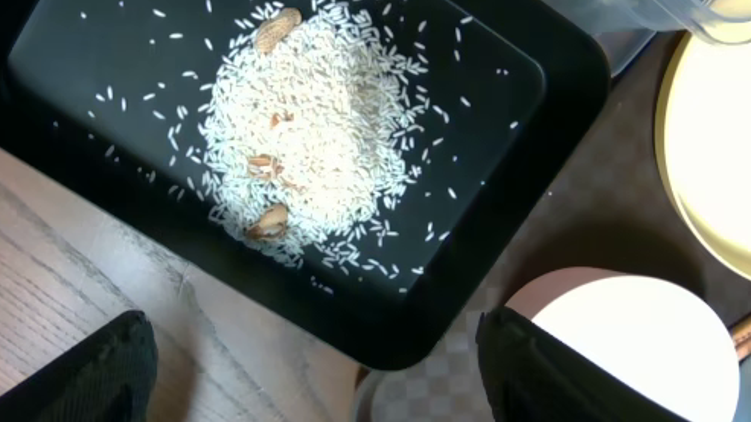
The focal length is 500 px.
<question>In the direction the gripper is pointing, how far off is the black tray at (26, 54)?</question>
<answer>The black tray at (26, 54) is 0.181 m ahead.</answer>
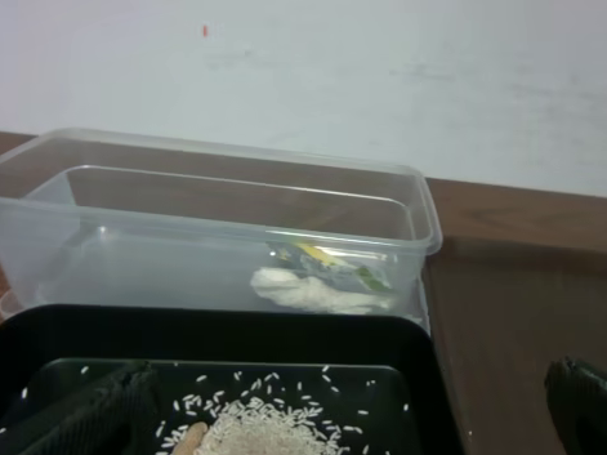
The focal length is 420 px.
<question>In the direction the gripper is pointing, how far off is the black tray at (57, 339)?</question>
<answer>The black tray at (57, 339) is 0.146 m ahead.</answer>
